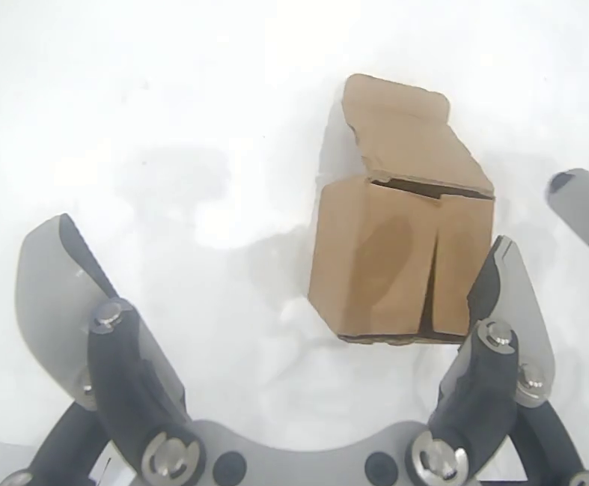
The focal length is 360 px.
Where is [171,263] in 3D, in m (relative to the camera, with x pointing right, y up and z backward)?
(-0.080, -0.013, -0.237)

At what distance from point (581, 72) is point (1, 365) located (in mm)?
486

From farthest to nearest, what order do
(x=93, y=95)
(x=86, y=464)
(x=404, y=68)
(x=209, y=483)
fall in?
1. (x=404, y=68)
2. (x=93, y=95)
3. (x=86, y=464)
4. (x=209, y=483)

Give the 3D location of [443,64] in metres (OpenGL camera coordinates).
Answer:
(0.113, 0.136, -0.258)

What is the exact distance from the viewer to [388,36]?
25.0cm

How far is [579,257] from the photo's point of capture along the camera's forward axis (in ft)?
0.95

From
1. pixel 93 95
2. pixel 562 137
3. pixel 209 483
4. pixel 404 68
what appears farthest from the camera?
pixel 562 137

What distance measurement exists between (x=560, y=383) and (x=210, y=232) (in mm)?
314

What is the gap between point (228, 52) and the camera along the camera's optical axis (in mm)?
234

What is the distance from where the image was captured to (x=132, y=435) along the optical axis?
0.224 ft

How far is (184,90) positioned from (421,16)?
184 millimetres

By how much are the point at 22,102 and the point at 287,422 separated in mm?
272

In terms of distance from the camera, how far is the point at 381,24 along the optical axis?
0.25 m

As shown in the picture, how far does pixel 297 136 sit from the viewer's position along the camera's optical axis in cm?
24.5

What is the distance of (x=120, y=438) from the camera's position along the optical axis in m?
0.07

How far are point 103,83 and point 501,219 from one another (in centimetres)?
30.2

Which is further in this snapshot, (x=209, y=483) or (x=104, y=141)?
(x=104, y=141)

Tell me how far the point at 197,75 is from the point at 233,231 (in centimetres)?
10.6

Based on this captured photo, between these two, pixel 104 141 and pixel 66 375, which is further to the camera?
pixel 104 141

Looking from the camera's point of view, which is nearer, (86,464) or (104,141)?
(86,464)

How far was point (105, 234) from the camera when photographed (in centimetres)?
23.0

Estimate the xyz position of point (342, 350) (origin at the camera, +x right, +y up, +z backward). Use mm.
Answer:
(34, -77, -260)

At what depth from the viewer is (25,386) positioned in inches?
9.00
